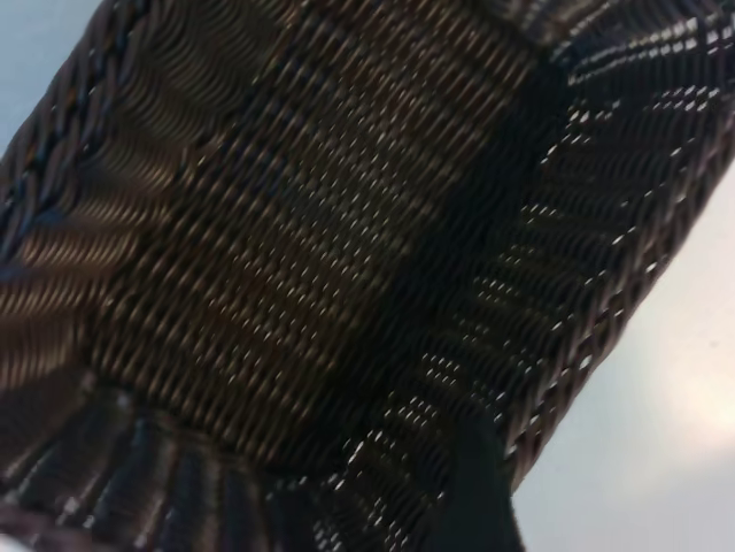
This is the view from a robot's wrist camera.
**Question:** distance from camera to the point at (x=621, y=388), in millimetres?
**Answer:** 430 millimetres.

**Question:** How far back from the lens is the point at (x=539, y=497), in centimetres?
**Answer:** 42.9 centimetres.

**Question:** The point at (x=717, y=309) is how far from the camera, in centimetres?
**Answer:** 43.7 centimetres.

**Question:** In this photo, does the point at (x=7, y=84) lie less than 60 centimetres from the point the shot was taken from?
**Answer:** Yes.

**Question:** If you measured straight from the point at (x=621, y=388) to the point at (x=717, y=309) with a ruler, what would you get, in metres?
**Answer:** 0.092 metres.

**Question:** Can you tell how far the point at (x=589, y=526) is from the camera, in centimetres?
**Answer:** 44.6 centimetres.

